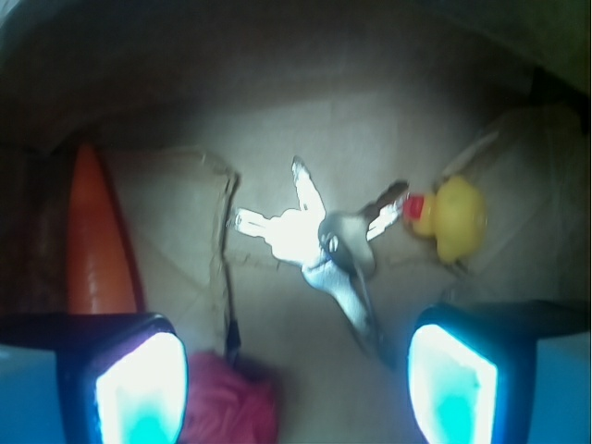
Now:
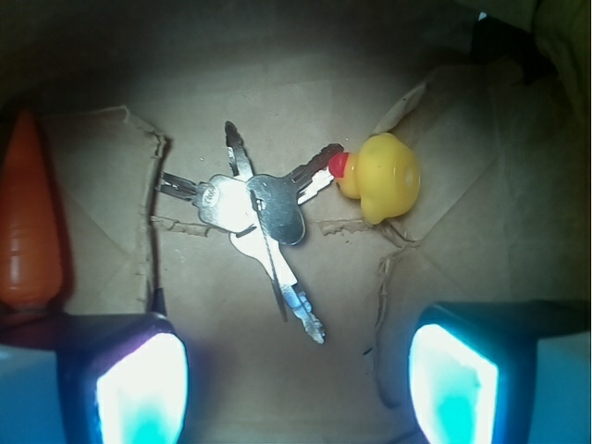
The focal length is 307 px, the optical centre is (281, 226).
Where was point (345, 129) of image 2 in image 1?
[410, 165]
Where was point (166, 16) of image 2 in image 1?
[238, 55]
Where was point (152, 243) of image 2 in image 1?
[226, 278]
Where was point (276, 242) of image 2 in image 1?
[346, 275]
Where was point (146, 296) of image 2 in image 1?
[224, 329]
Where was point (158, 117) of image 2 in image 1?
[225, 153]
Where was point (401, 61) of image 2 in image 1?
[464, 100]
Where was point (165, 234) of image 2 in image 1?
[237, 269]
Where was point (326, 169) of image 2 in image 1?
[393, 205]
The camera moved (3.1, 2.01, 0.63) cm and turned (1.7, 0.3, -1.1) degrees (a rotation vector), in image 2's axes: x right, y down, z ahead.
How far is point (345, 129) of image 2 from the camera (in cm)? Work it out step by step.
In image 1: (410, 165)
Lens distortion: small
Without the rotation = (410, 165) rotated by (-1.7, -0.3, 1.1) degrees = (408, 177)
Parallax in x = 408 − 345 = 63 px
Pixels from centre = 408 − 281 = 127 px
Depth = (focal length × move right − pixels from centre × move ahead) / parallax = (307 × 3.1 − 127 × 0.63) / 63 = (951.7 − 80.01) / 63 = 871.69 / 63 = 13.8 cm
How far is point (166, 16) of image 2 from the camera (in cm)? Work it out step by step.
In image 1: (238, 55)
Lens distortion: too large to triangulate
Depth by eye ≈ 12.4 cm
